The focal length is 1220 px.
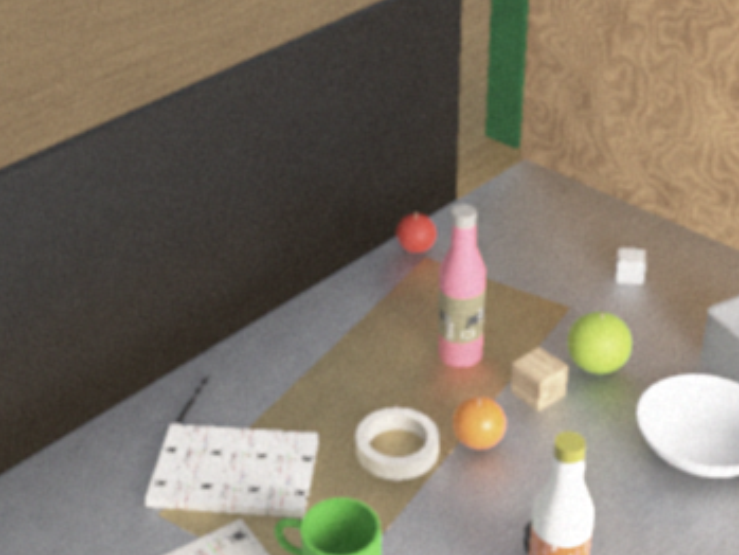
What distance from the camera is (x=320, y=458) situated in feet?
4.984

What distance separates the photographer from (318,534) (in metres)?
1.375

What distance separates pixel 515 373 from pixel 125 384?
24.24 inches

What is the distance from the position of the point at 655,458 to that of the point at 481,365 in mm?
266

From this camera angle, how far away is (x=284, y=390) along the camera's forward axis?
1.624 metres

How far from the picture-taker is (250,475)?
1.481 m

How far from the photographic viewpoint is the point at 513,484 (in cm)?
148.2

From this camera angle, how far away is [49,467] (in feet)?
4.969

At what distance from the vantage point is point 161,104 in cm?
167.1

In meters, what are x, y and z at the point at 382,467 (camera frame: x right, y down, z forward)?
(0.015, 0.229, 1.482)

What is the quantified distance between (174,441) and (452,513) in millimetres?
359

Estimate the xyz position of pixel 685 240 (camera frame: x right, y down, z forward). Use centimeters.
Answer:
(48.4, -5.7, 189.2)

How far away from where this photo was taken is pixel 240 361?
167.5 cm

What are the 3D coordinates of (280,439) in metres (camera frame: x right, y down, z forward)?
(-0.111, 0.203, 1.531)

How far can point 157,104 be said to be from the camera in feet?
5.483
